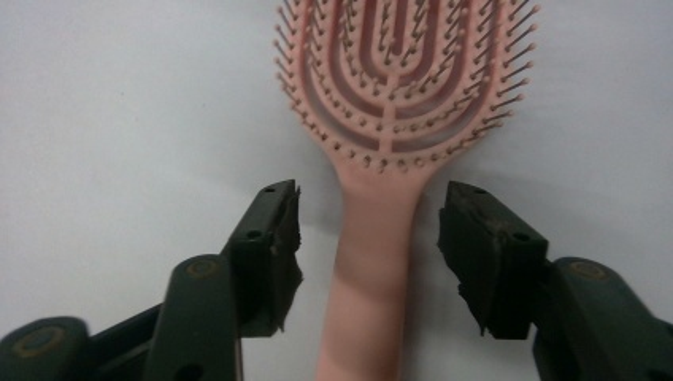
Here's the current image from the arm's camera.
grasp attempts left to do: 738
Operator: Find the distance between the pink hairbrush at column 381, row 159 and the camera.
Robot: 3.9 inches
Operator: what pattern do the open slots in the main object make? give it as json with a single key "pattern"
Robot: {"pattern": "nested u-shaped curves"}
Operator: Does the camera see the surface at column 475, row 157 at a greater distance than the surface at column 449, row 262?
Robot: yes
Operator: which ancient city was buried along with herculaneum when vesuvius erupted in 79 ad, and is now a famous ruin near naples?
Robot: that was pompeii.
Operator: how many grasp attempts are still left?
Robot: there are 738 grasp attempts left.
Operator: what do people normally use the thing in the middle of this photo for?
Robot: it's normally used for brushing and detangling hair.
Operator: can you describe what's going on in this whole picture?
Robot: a pink hairbrush is lying on a plain, pale surface with its bristled head toward the top of the photo. two dark gripper fingers reach in from the bottom corners, one on each side of the handle. the brush doesn't look like it's being gripped yet.
